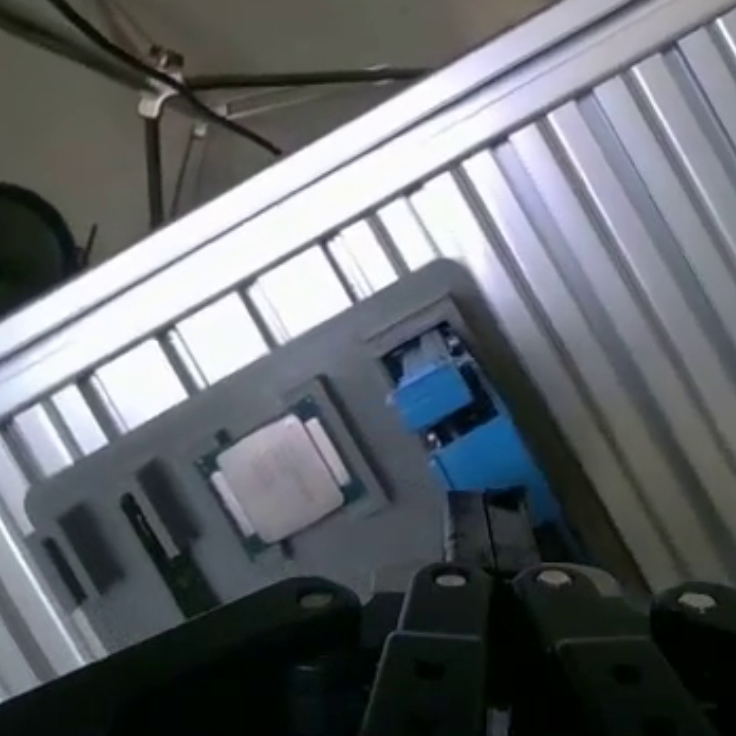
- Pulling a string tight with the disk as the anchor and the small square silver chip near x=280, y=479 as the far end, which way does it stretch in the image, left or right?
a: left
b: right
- a
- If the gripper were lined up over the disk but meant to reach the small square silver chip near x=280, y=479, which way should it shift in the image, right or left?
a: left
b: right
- a
